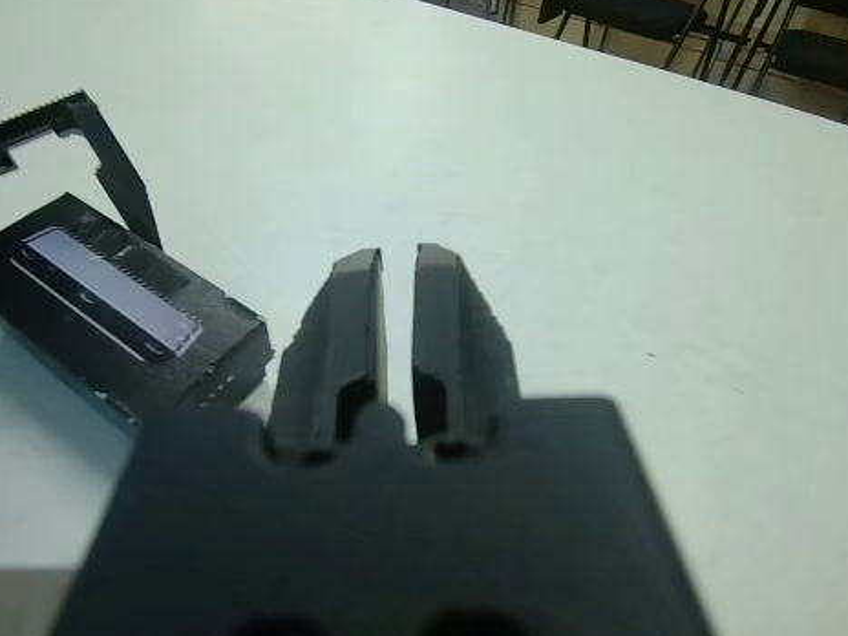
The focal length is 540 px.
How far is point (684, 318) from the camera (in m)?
0.275
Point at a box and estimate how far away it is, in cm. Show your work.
Pixel: (148, 340)
Opposite edges: (65, 378), (154, 247)
Span in the image = √((154 - 65)² + (378 - 247)²) = 158 px
True span ≈ 5.7 cm
Depth = focal length · true span / span in the image = 540 · 5.7 / 158 = 19.5 cm
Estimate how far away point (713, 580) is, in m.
0.175
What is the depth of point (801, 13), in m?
1.971
